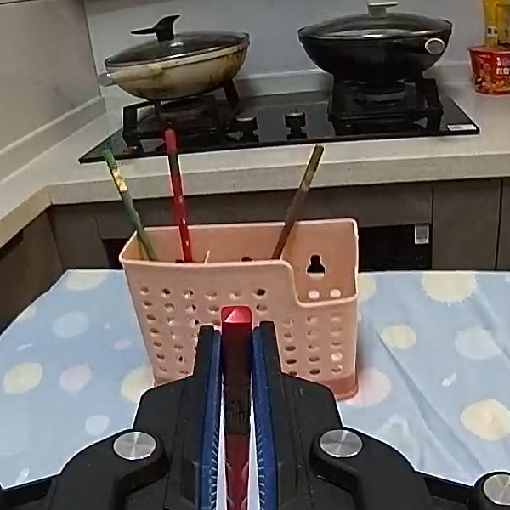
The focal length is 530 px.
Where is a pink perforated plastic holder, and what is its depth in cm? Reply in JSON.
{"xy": [172, 314], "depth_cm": 42.3}
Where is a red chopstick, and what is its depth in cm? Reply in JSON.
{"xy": [172, 142], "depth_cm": 44.4}
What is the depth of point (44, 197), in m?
0.919
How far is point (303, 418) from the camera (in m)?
0.082
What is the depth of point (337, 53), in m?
0.980
